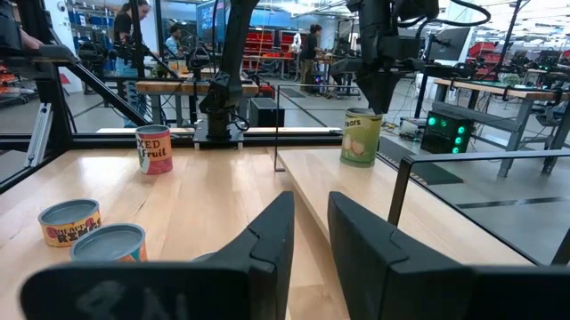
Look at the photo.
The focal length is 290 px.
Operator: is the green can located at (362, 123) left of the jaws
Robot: No.
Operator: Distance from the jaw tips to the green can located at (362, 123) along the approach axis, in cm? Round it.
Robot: Roughly 41cm.
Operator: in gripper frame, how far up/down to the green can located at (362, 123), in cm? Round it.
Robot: 6cm down.
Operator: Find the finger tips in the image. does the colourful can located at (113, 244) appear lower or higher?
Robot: Lower.
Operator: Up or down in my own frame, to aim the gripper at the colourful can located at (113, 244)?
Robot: Down.
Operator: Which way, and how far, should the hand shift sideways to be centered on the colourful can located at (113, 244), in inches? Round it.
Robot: 7in to the left.
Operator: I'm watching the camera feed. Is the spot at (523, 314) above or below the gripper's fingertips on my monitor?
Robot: Below.
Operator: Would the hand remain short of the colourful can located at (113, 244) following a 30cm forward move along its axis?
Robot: No.
